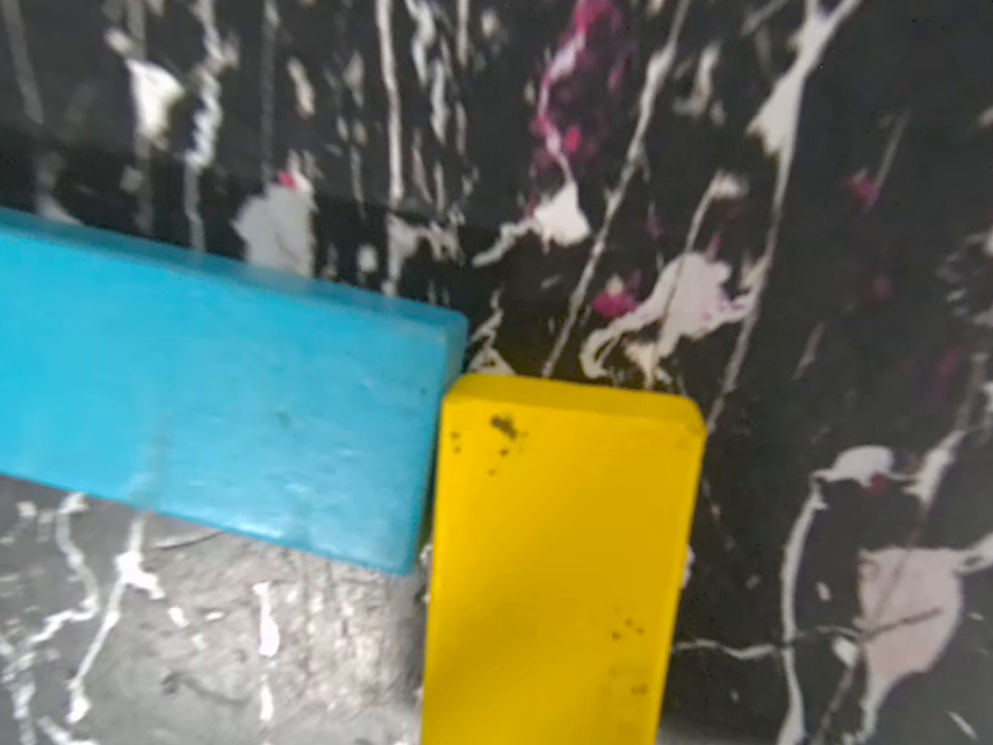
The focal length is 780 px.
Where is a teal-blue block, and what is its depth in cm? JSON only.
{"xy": [131, 370], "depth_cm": 9.4}
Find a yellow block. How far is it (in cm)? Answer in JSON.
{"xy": [565, 466], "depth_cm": 8.9}
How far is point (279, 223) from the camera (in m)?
0.10
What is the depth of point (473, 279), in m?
0.10
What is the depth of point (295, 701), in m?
0.12
